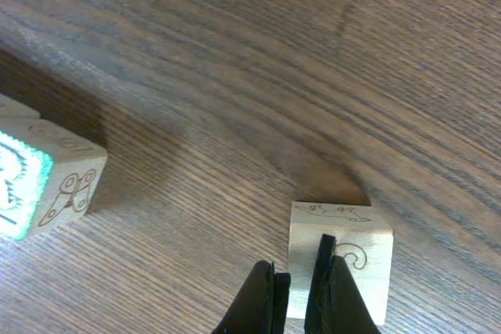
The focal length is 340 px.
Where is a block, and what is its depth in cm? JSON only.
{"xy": [30, 169], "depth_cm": 10.2}
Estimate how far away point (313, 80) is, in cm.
12.3
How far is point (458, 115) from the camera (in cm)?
12.1
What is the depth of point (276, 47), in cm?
12.2
